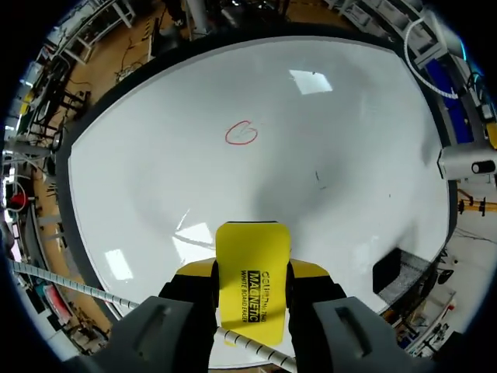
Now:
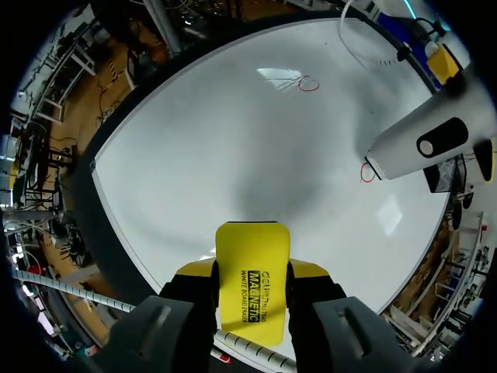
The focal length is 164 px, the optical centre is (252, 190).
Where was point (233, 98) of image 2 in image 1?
[156, 137]
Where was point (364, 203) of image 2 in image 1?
hidden
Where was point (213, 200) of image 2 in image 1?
[124, 225]
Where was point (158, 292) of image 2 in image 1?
[92, 266]
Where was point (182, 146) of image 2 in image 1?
[114, 172]
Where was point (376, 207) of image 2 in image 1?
hidden
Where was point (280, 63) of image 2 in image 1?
[224, 97]
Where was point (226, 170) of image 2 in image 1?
[134, 207]
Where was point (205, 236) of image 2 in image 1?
[118, 247]
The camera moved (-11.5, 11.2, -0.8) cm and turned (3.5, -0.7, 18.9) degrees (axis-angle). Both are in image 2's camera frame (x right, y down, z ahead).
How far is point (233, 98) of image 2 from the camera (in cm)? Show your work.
In image 1: (156, 137)
Lens distortion: too large to triangulate
Depth ≈ 19.9 cm
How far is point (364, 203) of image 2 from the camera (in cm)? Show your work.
In image 1: hidden, so can't triangulate
Depth ≈ 19.1 cm
